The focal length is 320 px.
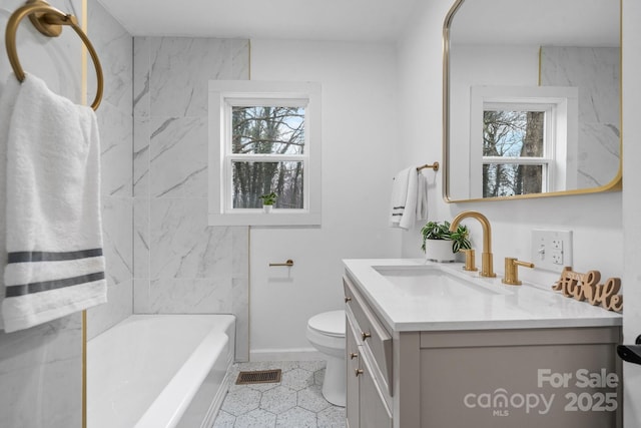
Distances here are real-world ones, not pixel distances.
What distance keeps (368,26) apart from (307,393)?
2432 mm

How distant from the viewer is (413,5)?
2031 millimetres

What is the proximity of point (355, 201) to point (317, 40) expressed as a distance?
1228 mm

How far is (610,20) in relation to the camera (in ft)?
2.62

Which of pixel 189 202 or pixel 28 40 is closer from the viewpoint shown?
pixel 28 40

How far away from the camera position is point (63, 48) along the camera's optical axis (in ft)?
1.95

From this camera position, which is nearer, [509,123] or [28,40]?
[28,40]

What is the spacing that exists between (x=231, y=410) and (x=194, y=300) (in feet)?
2.86

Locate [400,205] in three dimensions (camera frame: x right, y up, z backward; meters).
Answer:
(0.47, 0.05, -1.92)

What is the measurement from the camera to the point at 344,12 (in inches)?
82.2

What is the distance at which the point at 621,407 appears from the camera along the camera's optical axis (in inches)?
26.0

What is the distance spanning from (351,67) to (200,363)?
2183mm

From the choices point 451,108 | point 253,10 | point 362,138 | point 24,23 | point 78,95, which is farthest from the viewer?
point 362,138

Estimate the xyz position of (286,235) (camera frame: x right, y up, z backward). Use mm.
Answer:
(-251, -157, -2430)

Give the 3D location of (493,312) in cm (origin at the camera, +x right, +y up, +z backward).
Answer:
(38, -22, -71)

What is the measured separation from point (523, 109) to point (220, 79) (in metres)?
2.03

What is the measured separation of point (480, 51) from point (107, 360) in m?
2.55

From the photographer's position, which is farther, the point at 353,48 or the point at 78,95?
the point at 353,48

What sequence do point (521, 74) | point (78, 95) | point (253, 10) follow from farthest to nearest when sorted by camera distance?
1. point (253, 10)
2. point (521, 74)
3. point (78, 95)

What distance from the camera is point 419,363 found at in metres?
0.66

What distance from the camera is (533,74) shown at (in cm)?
103

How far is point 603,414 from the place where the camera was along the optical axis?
0.67 meters

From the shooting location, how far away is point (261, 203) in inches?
99.7
